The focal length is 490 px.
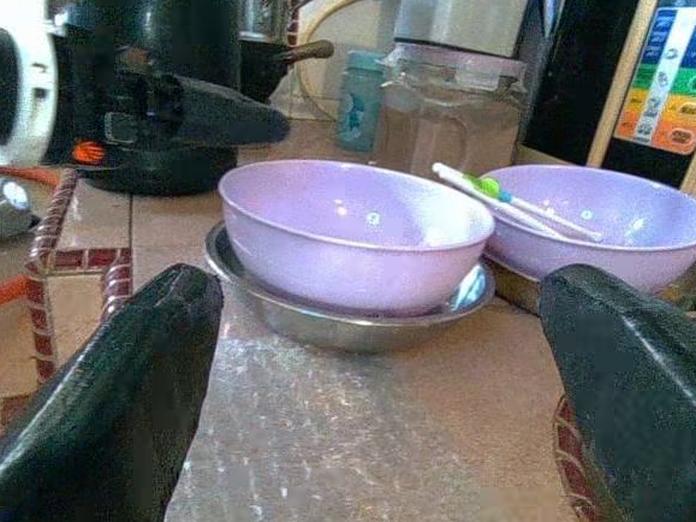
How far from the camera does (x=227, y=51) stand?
407mm

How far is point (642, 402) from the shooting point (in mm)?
69

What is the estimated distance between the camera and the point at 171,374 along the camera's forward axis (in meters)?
0.071

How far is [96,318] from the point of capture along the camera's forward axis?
31.3cm

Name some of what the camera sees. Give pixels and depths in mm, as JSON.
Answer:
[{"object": "small brush", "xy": [506, 197], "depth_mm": 330}]

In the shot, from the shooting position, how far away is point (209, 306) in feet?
0.284

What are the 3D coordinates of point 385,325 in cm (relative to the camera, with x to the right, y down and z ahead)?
(1.7, 2.8, 21.3)

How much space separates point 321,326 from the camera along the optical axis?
0.221m

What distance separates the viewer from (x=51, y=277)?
0.296m

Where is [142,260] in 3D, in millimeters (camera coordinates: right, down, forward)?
(-133, -1, 312)

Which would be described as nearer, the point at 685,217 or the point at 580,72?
the point at 685,217

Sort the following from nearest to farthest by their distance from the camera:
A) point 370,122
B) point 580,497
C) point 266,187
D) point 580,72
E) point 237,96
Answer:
point 580,497
point 237,96
point 266,187
point 580,72
point 370,122

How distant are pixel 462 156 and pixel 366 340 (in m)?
0.271

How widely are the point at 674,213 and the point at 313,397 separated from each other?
26.5 centimetres

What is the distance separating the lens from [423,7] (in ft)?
1.379

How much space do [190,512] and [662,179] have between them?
397mm

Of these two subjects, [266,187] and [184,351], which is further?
[266,187]

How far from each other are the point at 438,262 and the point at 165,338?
15.7 centimetres
